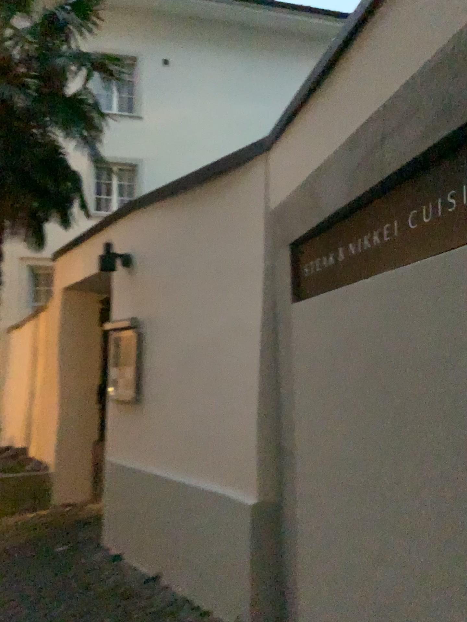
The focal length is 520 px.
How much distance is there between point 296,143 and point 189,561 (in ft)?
7.52

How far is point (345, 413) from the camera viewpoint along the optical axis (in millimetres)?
1851

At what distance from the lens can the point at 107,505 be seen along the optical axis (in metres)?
3.77

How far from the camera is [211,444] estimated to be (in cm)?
290

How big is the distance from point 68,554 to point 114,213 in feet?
8.25

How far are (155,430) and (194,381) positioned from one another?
1.71 ft

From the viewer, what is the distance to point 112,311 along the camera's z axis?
155 inches

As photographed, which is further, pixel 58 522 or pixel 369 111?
pixel 58 522

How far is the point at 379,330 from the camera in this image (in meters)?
1.63

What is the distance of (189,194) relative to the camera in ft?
11.0

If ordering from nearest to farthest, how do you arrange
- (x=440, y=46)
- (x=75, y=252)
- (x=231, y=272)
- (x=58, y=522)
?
(x=440, y=46) < (x=231, y=272) < (x=58, y=522) < (x=75, y=252)

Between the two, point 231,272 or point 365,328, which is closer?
point 365,328

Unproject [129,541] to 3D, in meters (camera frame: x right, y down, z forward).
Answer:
(-0.69, 1.58, 3.47)

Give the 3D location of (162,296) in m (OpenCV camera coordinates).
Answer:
(-0.46, -0.05, 3.48)

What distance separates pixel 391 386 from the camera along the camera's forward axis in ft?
5.09

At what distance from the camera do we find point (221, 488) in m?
2.78

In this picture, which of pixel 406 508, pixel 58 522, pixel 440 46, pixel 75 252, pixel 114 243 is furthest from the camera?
pixel 75 252

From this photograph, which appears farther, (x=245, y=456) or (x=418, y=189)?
(x=245, y=456)

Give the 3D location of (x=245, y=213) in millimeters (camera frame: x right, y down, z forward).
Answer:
(74, -506, 2914)

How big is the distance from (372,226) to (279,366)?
1018mm

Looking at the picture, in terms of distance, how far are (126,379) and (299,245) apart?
182 centimetres

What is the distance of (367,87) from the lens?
173 cm

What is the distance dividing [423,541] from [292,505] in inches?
41.5
